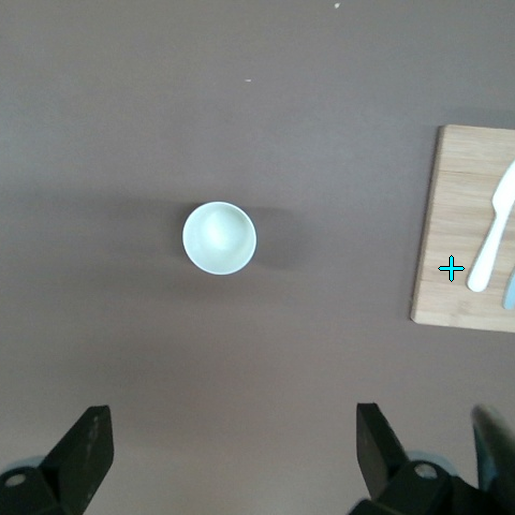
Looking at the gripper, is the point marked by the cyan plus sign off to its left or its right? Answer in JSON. {"value": "right"}
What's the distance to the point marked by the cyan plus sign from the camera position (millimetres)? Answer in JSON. {"value_mm": 492}
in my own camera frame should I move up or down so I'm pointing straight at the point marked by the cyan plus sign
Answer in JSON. {"value": "up"}
